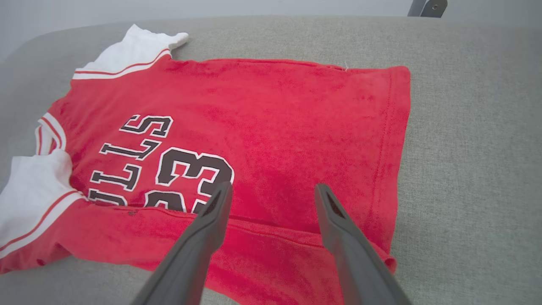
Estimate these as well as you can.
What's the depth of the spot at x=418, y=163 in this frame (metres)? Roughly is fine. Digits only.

0.18

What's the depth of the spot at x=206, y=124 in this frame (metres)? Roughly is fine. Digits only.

0.22

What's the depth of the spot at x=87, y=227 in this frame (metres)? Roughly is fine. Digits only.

0.19

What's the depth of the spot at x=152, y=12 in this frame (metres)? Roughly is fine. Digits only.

0.55

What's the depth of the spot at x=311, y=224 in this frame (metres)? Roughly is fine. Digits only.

0.17

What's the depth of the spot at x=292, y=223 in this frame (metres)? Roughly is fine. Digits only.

0.17

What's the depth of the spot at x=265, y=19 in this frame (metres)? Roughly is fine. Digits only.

0.31

